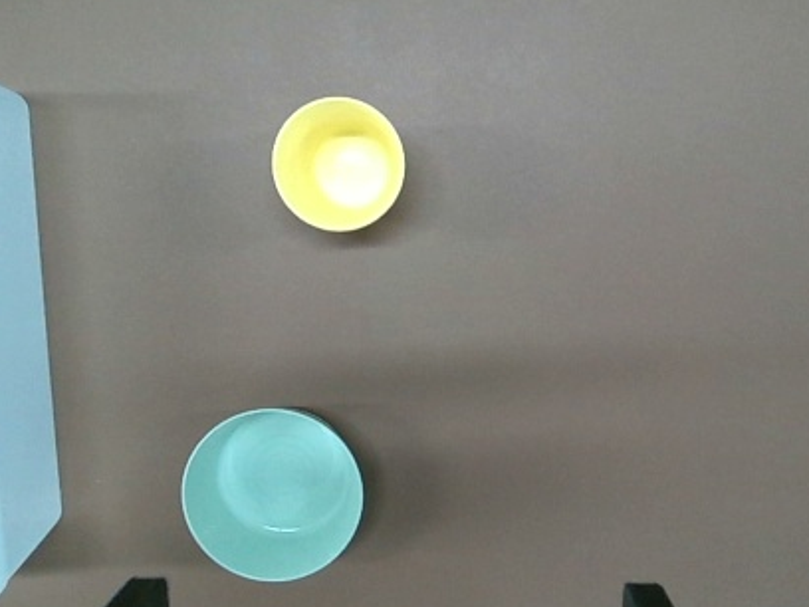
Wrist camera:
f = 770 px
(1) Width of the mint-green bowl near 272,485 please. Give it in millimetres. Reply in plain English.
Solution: The estimated width of the mint-green bowl near 272,485 is 120 millimetres.
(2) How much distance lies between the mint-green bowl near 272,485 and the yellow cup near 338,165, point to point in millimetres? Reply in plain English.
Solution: Taking depth into account, the mint-green bowl near 272,485 and the yellow cup near 338,165 are 233 millimetres apart.
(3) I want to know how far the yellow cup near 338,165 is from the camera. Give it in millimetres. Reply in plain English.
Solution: The yellow cup near 338,165 sits 519 millimetres from the camera.
